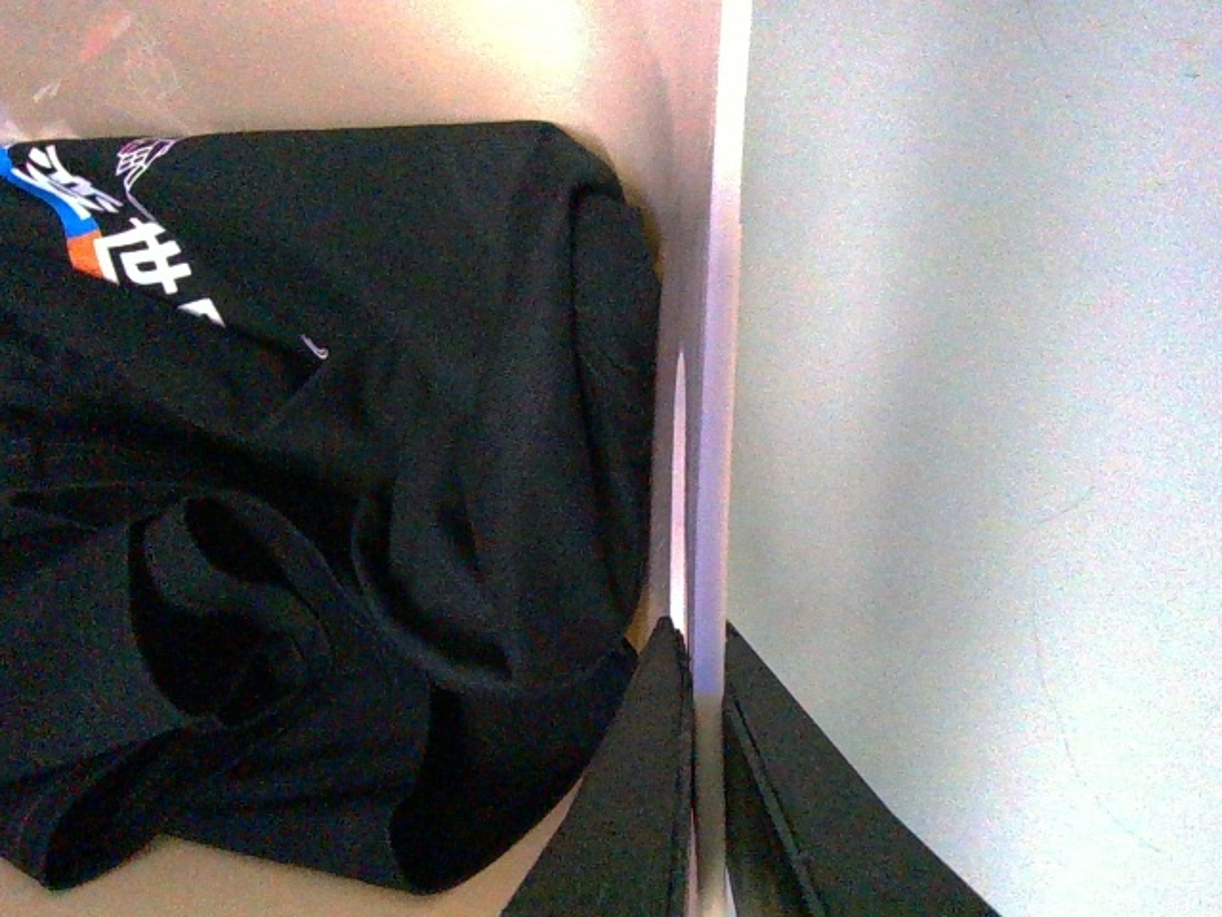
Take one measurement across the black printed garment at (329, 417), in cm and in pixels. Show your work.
True size: about 23.8 cm
Edge pixels: (329, 132), (329, 870)
Size in pixels = 870 - 132 = 738 px
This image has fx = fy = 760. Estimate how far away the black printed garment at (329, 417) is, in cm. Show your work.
Depth = focal length * true size / size in pixels = 760 * 23.8 / 738 = 24.5 cm
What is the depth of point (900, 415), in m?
0.345
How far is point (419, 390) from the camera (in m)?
0.255
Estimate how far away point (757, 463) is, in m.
0.347
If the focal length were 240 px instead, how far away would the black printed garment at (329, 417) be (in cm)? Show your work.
Depth = focal length * true size / size in pixels = 240 * 23.8 / 738 = 7.7 cm
